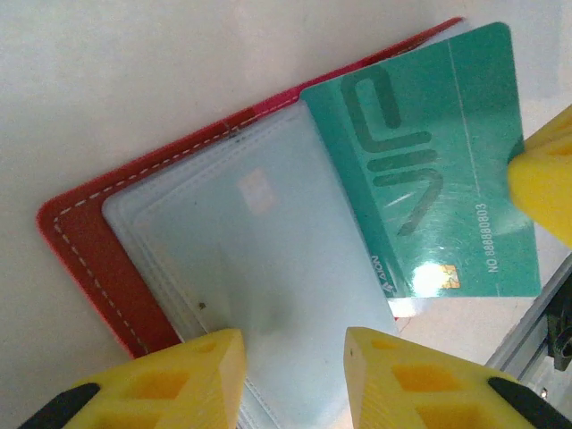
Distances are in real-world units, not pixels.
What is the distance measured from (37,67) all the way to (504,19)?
206 millimetres

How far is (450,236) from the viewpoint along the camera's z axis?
0.349 feet

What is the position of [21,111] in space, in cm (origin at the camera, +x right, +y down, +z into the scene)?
(-5.2, -2.0, 6.9)

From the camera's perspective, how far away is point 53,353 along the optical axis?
77mm

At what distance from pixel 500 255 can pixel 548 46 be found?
0.19m

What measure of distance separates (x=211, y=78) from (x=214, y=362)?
6.8cm

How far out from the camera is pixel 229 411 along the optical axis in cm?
7.9

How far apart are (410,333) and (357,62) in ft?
0.40

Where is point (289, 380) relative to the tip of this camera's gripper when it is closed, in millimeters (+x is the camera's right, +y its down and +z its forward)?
(-1, 17, 15)

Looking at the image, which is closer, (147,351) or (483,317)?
(147,351)

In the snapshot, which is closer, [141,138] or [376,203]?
[141,138]

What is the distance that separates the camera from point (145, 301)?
0.09 m

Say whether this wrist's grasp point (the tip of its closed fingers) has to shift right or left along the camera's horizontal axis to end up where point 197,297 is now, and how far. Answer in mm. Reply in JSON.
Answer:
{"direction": "left", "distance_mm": 24}

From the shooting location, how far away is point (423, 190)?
0.10 metres

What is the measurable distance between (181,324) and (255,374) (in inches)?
1.10

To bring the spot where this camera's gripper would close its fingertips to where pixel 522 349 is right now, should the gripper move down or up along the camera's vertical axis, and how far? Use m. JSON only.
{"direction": "down", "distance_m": 0.065}

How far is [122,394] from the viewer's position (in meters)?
0.06

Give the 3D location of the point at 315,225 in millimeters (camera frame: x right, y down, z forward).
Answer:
(9, 4, 109)

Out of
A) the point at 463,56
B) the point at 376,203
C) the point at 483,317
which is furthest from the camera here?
the point at 483,317

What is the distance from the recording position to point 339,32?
0.11 m

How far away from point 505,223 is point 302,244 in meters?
0.06

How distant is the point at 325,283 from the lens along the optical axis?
4.45 inches

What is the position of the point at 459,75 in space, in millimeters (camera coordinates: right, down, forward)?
(41, -33, 83)

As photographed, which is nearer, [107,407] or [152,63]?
[107,407]

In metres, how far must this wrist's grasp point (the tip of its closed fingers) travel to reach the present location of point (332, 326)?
0.03

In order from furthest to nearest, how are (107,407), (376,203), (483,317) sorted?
(483,317), (376,203), (107,407)

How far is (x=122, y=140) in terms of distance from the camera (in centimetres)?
8.0
